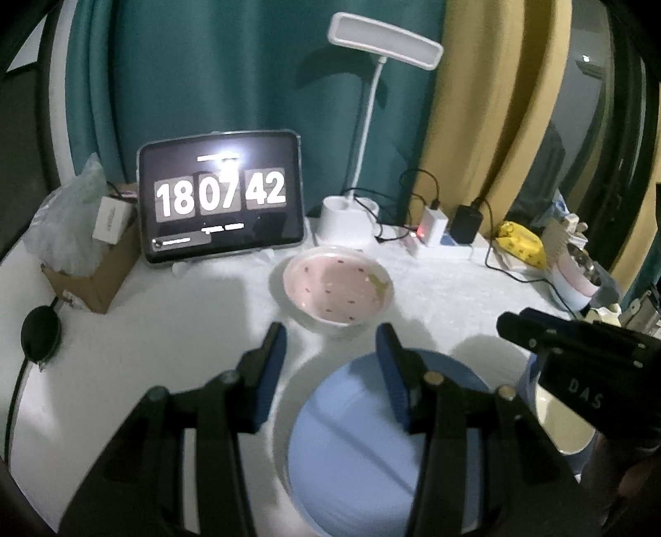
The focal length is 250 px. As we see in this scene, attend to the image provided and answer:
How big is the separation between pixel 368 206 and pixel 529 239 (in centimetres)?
36.6

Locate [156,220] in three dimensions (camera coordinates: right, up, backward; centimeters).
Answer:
(-23.9, 6.4, -28.8)

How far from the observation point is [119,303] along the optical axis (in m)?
0.252

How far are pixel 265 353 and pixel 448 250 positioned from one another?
1.346 feet

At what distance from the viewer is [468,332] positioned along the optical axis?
0.993 feet

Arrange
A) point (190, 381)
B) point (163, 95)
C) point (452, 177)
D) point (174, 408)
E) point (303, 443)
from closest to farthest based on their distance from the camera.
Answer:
point (174, 408) < point (303, 443) < point (190, 381) < point (163, 95) < point (452, 177)

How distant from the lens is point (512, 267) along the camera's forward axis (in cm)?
41.6

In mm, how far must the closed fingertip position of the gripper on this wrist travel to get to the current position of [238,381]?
64

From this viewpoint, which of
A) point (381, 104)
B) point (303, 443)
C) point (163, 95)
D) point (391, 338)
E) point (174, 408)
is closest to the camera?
point (174, 408)

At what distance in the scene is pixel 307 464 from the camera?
0.488 feet

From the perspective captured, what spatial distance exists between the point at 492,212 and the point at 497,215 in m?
0.020

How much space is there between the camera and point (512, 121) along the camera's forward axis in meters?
0.317

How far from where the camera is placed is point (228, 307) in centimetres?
28.7

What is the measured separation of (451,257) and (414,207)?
12.2cm

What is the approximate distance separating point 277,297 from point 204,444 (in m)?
0.268

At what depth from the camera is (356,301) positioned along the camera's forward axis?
31.8 cm

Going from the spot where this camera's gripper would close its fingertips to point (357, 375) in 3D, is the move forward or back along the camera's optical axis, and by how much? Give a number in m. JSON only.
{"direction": "forward", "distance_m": 0.083}

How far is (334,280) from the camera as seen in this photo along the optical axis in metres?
0.325

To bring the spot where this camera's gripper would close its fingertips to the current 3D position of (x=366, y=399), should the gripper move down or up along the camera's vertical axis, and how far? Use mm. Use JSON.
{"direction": "down", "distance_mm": 86}

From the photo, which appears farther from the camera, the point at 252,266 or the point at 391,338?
the point at 252,266

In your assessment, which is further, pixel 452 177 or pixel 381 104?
pixel 452 177

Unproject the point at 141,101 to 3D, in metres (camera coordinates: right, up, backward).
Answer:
(-0.302, 0.265, -0.256)

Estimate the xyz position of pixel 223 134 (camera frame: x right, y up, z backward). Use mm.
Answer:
(-151, 190, -306)

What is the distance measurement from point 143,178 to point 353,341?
0.353 metres

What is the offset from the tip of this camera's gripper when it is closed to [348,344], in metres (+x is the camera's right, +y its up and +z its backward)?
(0.022, -0.052, -0.144)

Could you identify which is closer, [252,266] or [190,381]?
[190,381]

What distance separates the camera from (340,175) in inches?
15.41
